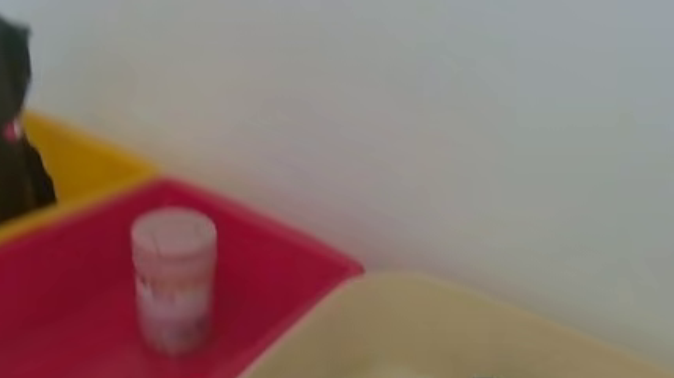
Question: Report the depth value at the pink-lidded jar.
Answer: About 0.352 metres.

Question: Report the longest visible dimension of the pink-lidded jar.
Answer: About 0.089 metres.

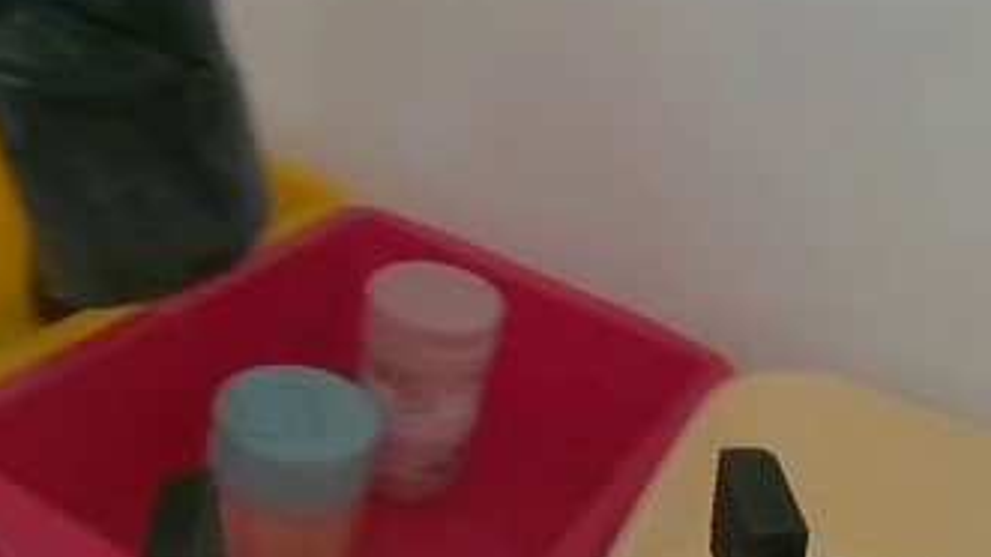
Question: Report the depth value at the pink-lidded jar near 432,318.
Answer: About 0.408 metres.

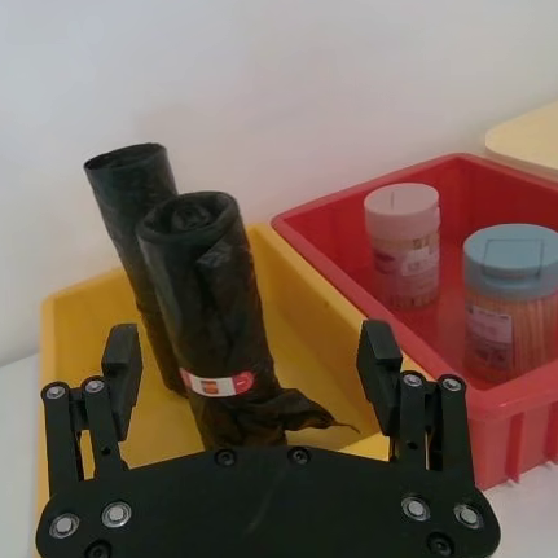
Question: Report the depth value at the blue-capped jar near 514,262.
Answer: About 0.272 metres.

